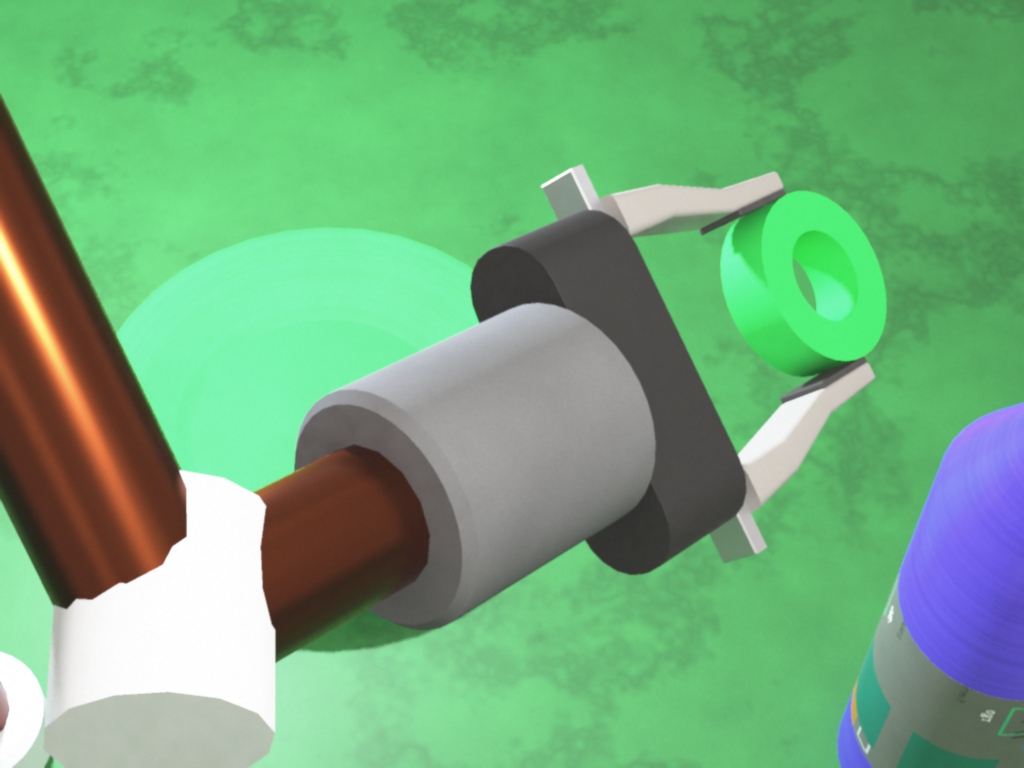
Question: Now find how far the point at <137, 723> is from the point at <368, 620>. Measure in cm.
Answer: Looks like 49.9 cm.

Question: When you look at this photo, can you tell me which of the two, the point at <457, 365> or the point at <368, 620>, is positioned farther away from the camera that took it?
Answer: Probably the point at <368, 620>.

Question: At what distance from the camera does the point at <468, 326> appear? Measure in cm.
Answer: I'd estimate 98.6 cm.

Question: is the point at <137, 723> further away than 30 cm from cam
Answer: yes

Question: From the camera's point of view, is the point at <294, 249> more than 200 cm away?
Answer: no

Question: How far is the point at <294, 249> to the point at <468, 326>? Measure in cm.
Answer: Estimated: 11.0 cm.

